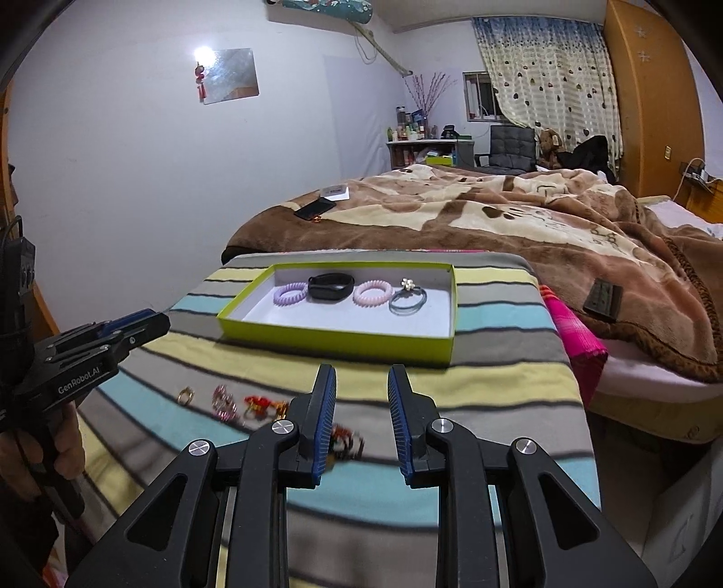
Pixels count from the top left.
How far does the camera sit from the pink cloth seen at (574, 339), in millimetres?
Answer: The depth is 338 millimetres.
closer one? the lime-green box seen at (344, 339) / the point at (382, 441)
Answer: That would be the point at (382, 441).
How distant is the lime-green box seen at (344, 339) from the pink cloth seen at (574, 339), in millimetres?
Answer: Around 359 millimetres, point to point.
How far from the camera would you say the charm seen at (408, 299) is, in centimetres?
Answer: Estimated at 34.9 centimetres.
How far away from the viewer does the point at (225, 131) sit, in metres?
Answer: Maybe 1.285 metres.
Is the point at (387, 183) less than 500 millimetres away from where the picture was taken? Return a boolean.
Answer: false
